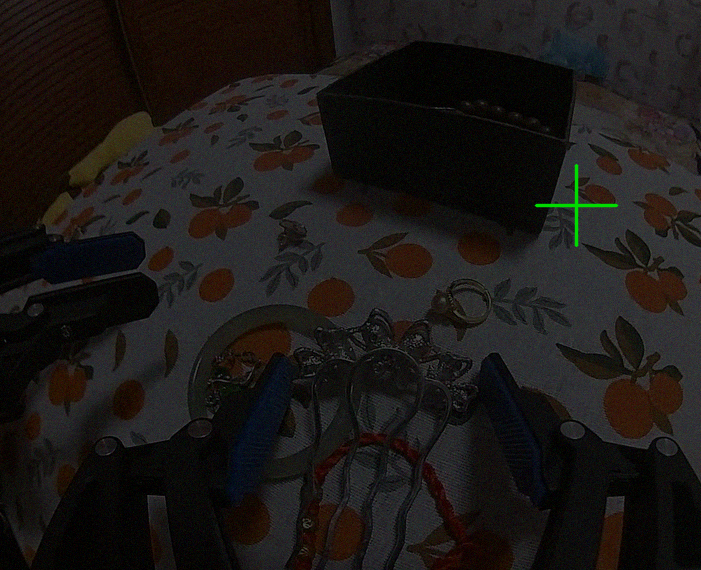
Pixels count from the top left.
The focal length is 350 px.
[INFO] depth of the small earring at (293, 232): 182 mm.
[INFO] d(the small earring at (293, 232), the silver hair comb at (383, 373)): 94 mm.
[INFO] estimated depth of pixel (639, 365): 106 mm.
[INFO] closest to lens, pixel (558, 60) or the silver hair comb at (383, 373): The silver hair comb at (383, 373).
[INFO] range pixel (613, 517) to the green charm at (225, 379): 162 mm.
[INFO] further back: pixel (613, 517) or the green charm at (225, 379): The green charm at (225, 379).
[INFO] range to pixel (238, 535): 96 mm.
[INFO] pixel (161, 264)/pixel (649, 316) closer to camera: Pixel (649, 316).
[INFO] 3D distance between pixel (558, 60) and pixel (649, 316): 1926 mm.
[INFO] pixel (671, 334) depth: 109 mm.
